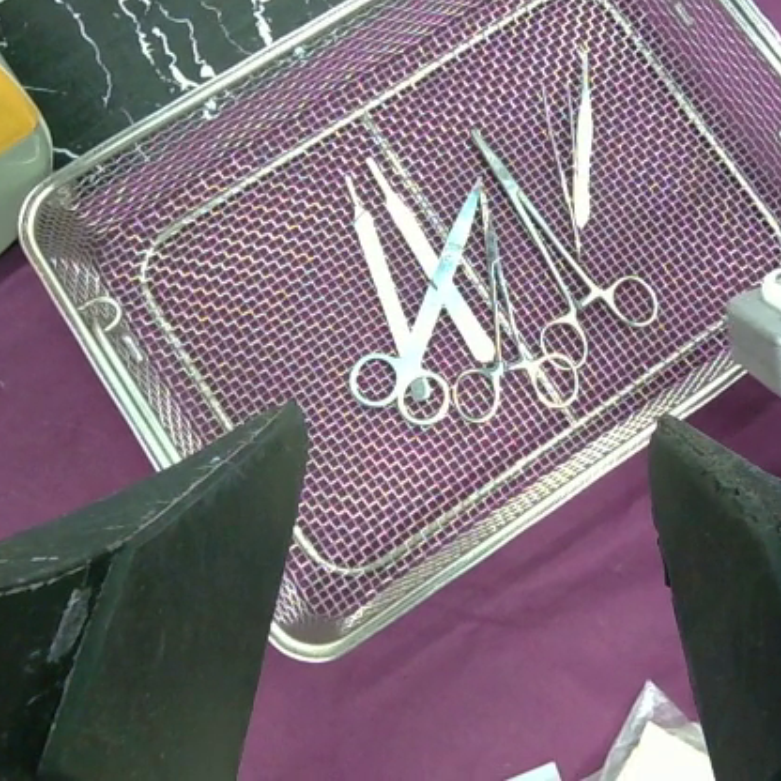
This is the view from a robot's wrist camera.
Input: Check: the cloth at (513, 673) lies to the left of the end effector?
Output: No
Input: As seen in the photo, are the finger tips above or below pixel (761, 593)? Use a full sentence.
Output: In the photo, the finger tips are above pixel (761, 593).
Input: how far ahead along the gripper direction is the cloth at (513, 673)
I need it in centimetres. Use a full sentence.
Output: Depth-wise, along the approach, the cloth at (513, 673) lies in front of the fingers by 2.7 cm.
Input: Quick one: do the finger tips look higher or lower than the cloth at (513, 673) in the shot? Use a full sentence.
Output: In the shot, the finger tips appear higher than the cloth at (513, 673).
